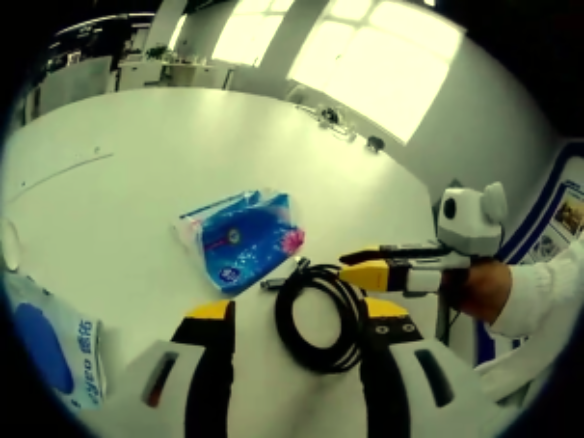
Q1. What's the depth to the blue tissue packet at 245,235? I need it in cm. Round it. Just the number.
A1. 20

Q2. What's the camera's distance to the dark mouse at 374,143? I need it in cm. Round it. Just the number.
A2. 118

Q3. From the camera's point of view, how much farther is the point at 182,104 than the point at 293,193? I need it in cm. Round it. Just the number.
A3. 12

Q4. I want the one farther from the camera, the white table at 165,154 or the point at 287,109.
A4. point at 287,109

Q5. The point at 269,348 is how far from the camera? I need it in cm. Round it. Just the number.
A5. 14

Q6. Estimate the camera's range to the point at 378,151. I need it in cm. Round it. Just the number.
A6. 120

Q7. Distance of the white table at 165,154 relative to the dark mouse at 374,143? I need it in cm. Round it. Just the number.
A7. 125

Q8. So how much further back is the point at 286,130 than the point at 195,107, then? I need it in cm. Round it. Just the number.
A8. 13

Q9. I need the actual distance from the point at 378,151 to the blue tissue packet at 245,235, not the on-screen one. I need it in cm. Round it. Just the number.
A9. 127

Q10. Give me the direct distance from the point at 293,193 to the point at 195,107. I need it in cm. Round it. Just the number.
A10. 46

